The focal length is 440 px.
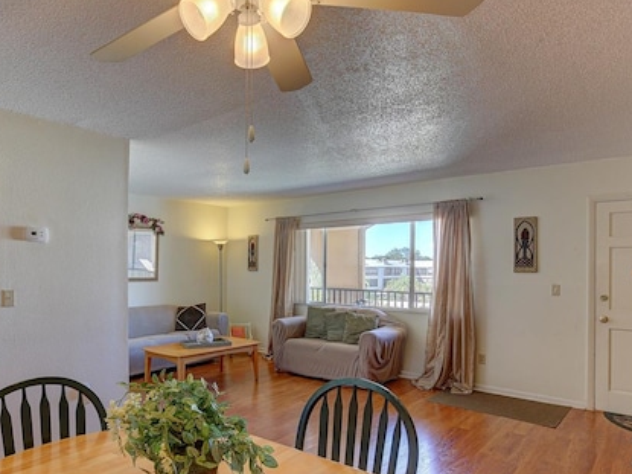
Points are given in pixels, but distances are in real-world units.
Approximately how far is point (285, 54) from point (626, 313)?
4089 mm

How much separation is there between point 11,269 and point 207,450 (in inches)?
92.4

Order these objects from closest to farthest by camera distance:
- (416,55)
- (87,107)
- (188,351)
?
(416,55) → (87,107) → (188,351)

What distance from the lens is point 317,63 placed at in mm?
2177

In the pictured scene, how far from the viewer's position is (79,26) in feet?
5.69

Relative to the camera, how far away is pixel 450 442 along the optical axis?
3292 mm

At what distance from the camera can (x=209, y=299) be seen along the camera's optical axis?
6.87 metres

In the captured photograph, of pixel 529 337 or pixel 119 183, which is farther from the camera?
pixel 529 337

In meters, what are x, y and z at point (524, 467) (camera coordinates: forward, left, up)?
(2.93, -1.35, -1.52)

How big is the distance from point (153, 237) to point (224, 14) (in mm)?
5293

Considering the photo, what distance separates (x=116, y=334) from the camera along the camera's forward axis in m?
3.08

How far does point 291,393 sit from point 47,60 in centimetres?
363

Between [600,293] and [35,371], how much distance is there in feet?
15.4

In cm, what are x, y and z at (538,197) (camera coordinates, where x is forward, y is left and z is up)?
(457, -214, 37)

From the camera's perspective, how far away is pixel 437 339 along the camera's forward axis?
4.87 meters

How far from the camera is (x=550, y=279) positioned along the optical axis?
14.7 ft

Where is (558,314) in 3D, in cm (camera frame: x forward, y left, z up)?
(440, -228, -76)

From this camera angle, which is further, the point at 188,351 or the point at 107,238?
the point at 188,351

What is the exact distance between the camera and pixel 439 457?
3024mm

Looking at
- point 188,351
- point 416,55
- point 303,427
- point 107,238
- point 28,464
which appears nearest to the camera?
point 28,464

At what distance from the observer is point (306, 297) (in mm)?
6288

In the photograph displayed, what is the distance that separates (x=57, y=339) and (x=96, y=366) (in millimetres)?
371

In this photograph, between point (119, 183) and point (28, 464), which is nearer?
point (28, 464)
